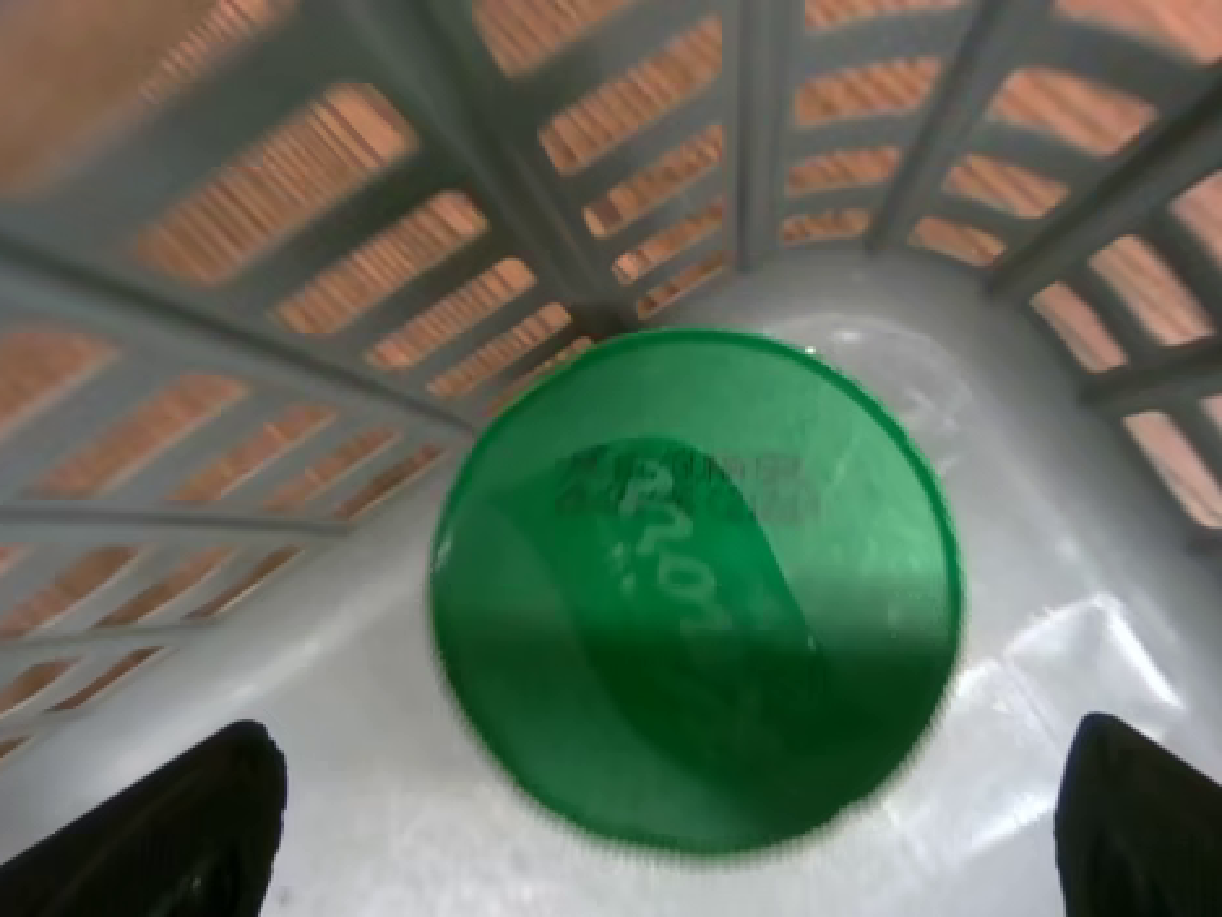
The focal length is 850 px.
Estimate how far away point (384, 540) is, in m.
0.185
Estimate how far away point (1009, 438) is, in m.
0.180
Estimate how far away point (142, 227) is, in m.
0.072
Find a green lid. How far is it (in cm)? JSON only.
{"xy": [699, 574], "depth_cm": 10.2}
